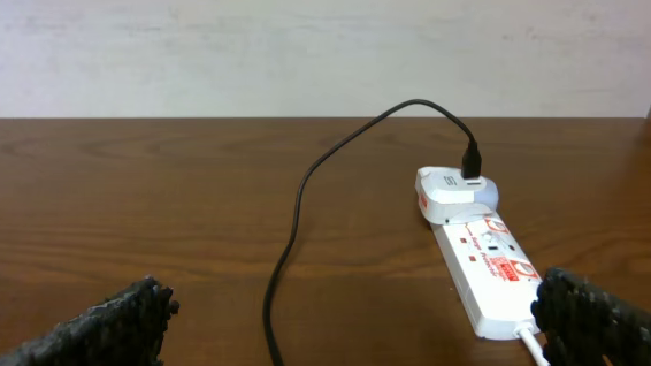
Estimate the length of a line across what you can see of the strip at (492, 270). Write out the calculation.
True size ~ 6.3 cm
Edge pixels: (456, 287), (526, 256)
Size in pixels = sqrt((526 - 456)**2 + (287 - 256)**2) = 77 px
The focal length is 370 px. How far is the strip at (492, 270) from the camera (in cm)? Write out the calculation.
Distance from the camera = focal length * true size / size in pixels = 370 * 6.3 / 77 = 30.3 cm
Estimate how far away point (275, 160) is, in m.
0.49
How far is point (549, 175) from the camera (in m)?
0.46
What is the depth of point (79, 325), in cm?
7.0
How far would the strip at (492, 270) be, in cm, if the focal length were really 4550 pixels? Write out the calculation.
Distance from the camera = focal length * true size / size in pixels = 4550 * 6.3 / 77 = 372.3 cm
